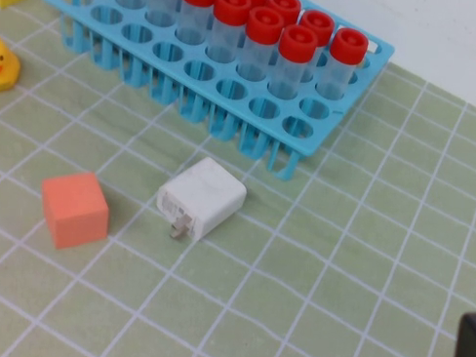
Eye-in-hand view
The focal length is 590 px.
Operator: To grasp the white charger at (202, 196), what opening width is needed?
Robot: 2.3 in.
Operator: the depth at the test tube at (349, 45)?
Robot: 18.4 in.
